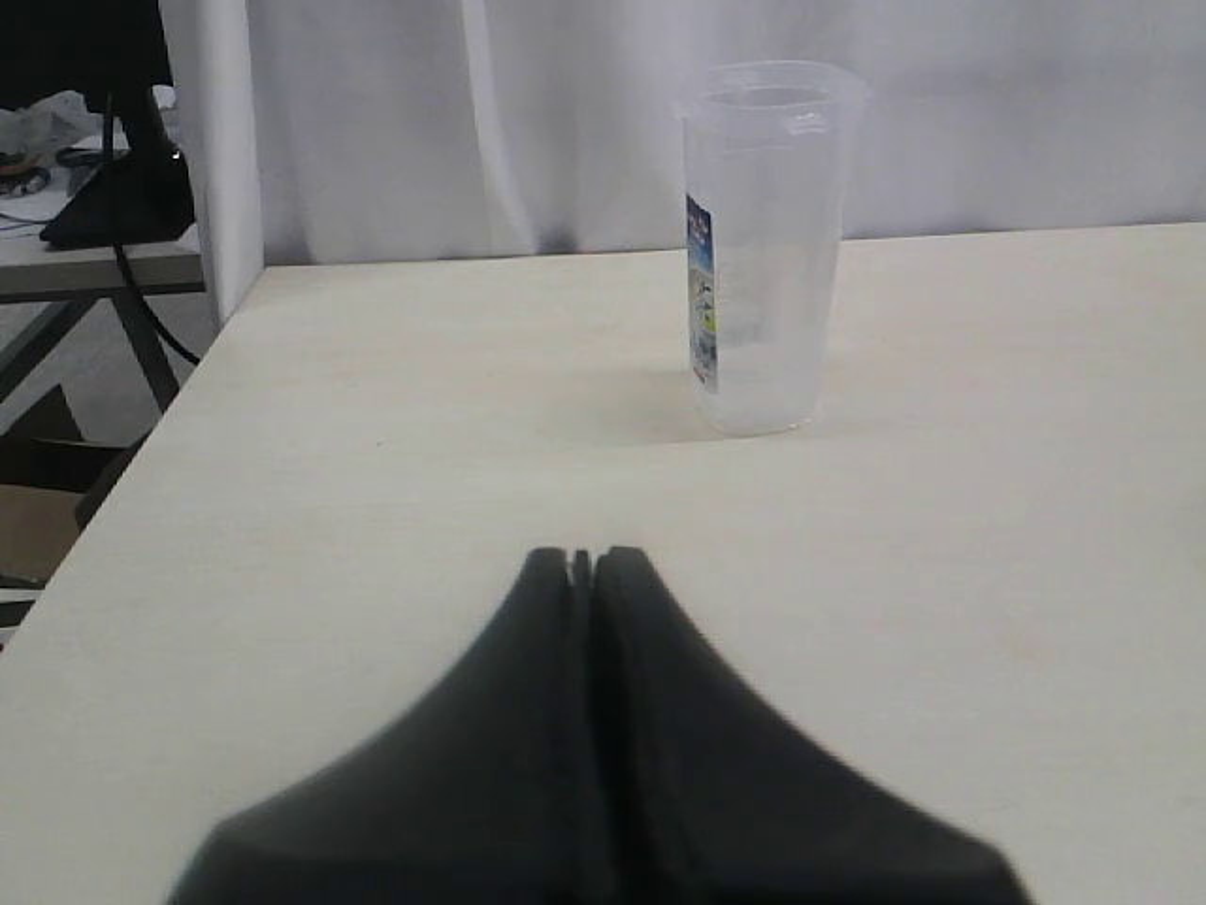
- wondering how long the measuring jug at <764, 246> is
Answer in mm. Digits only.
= 181
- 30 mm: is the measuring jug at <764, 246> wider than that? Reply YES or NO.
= YES
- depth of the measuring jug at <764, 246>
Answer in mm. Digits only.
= 418
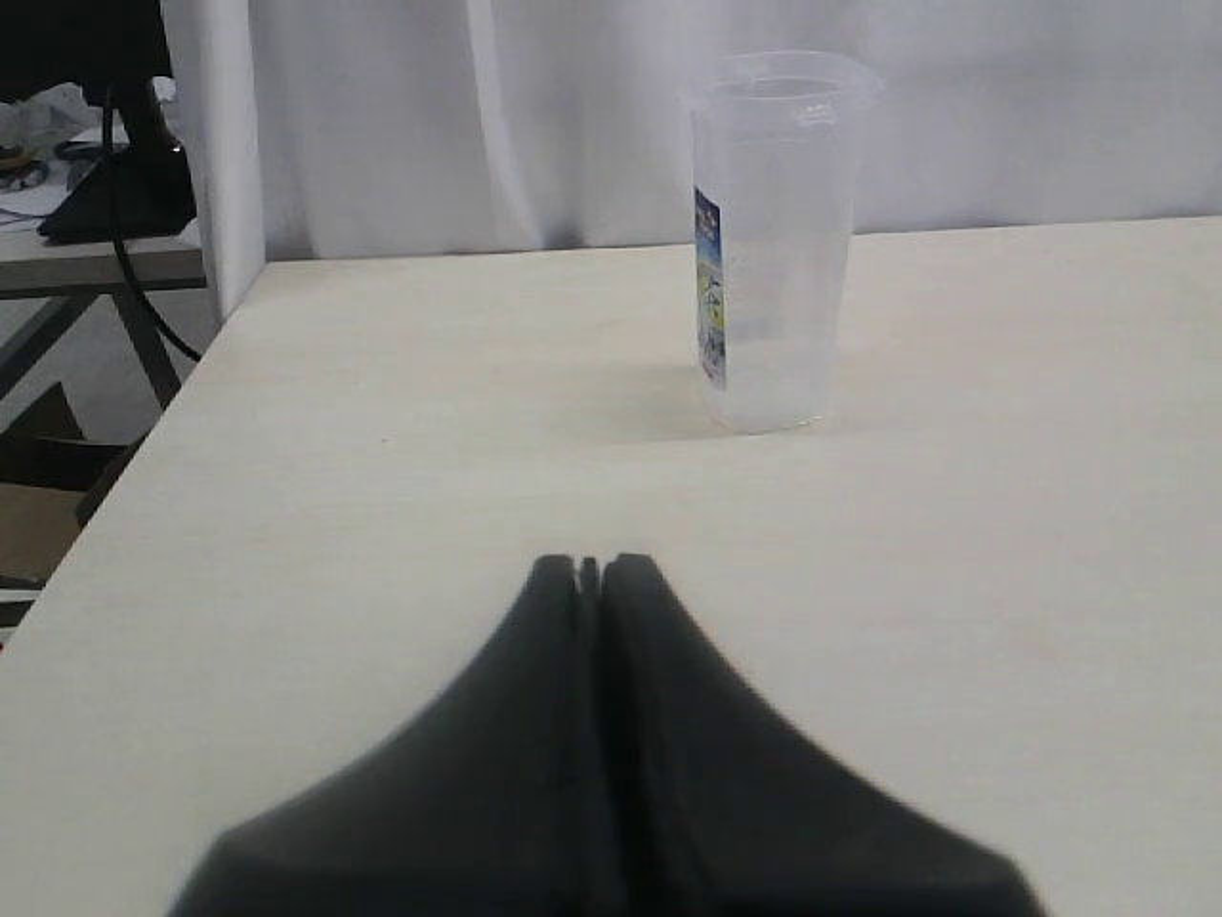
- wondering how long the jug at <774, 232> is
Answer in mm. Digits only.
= 183
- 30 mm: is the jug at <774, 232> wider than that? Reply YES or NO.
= YES
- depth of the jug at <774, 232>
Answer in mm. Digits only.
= 415
